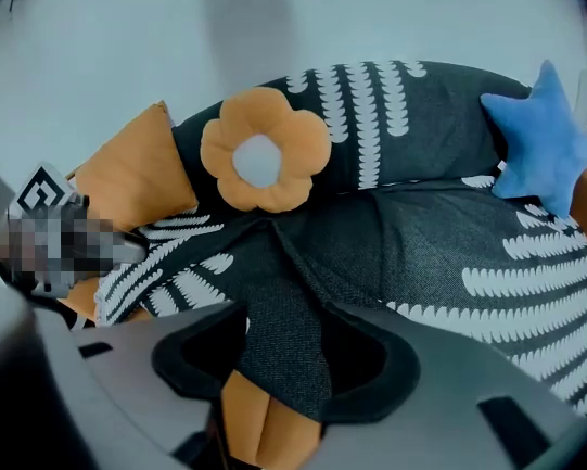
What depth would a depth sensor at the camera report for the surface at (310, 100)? Roughly 28.2 centimetres
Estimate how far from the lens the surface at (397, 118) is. Roughly 26.2 centimetres
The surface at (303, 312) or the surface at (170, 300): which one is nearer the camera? The surface at (303, 312)
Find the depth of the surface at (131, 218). Roughly 35.8 centimetres
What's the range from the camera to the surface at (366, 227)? Roughly 29.0 centimetres
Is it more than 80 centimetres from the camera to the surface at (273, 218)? No
